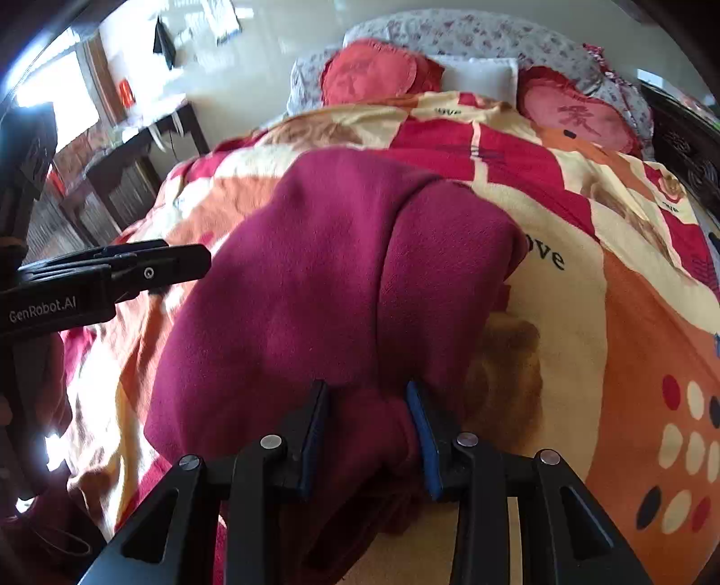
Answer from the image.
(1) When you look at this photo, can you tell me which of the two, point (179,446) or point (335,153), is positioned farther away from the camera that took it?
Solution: point (335,153)
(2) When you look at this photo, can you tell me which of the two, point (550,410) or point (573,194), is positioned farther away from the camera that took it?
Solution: point (573,194)
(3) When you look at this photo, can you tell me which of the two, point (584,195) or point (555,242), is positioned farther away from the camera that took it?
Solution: point (584,195)
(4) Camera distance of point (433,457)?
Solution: 71 mm
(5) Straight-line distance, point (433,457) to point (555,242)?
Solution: 209 mm
